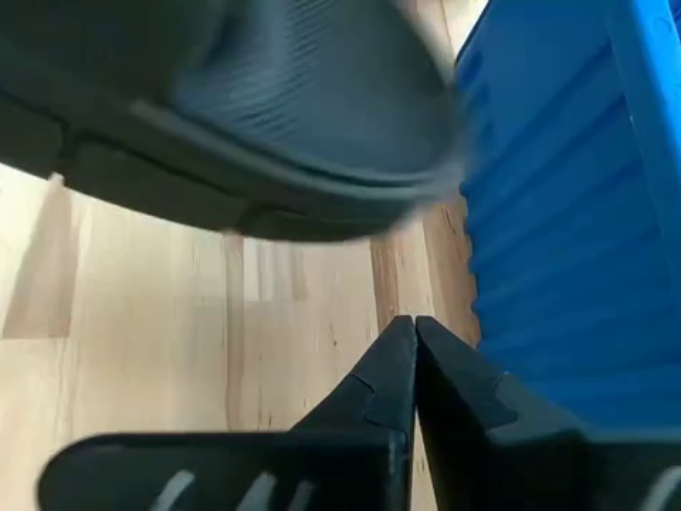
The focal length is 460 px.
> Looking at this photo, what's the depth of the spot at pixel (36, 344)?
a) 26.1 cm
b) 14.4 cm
a) 26.1 cm
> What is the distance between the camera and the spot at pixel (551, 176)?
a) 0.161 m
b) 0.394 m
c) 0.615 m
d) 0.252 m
d) 0.252 m
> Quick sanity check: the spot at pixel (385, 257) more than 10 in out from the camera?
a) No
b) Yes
b) Yes
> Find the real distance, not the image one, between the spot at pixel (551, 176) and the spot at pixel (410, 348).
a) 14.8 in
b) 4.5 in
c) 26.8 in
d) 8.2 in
d) 8.2 in
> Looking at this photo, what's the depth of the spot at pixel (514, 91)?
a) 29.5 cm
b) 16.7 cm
a) 29.5 cm
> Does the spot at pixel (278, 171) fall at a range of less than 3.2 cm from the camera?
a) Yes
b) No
b) No
